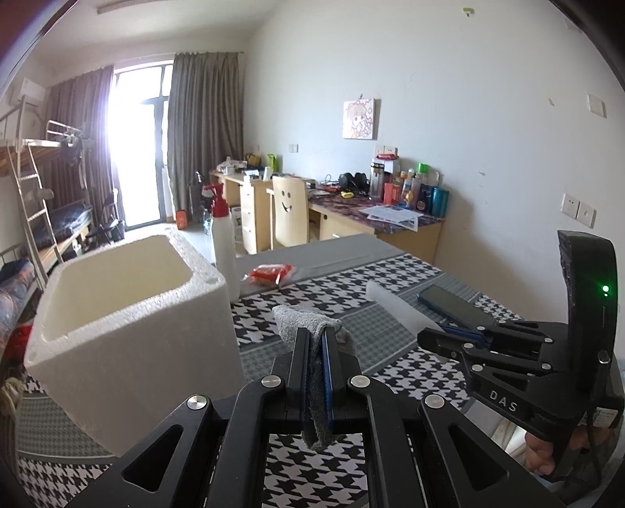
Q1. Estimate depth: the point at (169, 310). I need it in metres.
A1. Somewhere near 0.13 m.

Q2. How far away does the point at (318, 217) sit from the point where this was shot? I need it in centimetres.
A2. Roughly 126 cm.

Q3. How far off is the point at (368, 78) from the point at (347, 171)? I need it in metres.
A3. Best guess: 0.73 m.

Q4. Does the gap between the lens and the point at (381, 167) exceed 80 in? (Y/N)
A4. N.

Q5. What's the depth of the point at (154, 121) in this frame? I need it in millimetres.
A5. 2446 mm, roughly.

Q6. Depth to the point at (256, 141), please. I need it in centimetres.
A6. 285 cm, roughly.

